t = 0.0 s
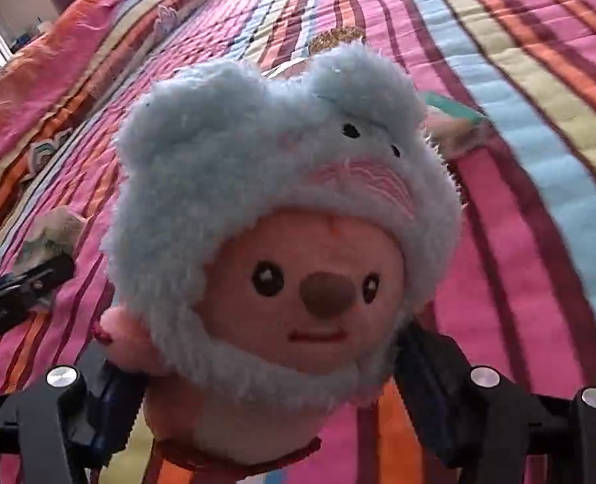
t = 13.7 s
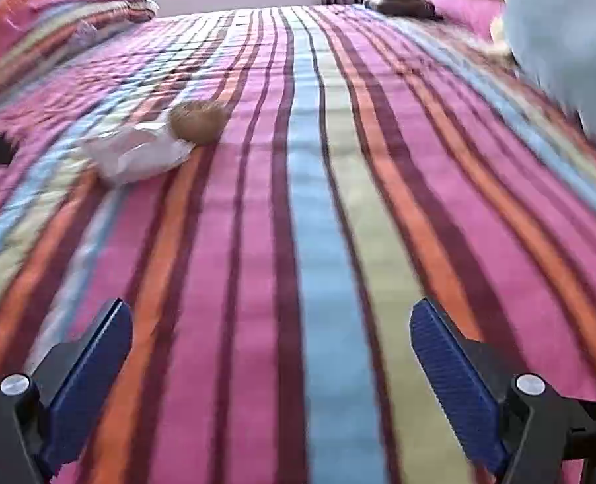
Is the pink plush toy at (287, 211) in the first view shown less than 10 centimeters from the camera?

Yes.

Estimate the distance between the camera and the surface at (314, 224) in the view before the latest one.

7.6 centimeters.

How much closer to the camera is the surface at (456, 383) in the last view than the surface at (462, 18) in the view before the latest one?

25.5 centimeters.

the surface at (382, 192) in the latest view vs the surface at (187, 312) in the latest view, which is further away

The surface at (382, 192) in the latest view.

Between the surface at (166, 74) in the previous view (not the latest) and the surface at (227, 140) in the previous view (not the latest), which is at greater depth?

The surface at (166, 74) in the previous view (not the latest).

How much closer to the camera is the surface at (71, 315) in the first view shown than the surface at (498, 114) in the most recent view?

16.1 centimeters.

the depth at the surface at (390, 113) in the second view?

42.7 centimeters.

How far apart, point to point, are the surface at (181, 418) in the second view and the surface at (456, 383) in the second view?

13.0 centimeters.

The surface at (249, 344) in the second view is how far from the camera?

20.2 centimeters.

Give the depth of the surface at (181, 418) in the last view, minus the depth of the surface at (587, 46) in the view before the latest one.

-7.0 centimeters.

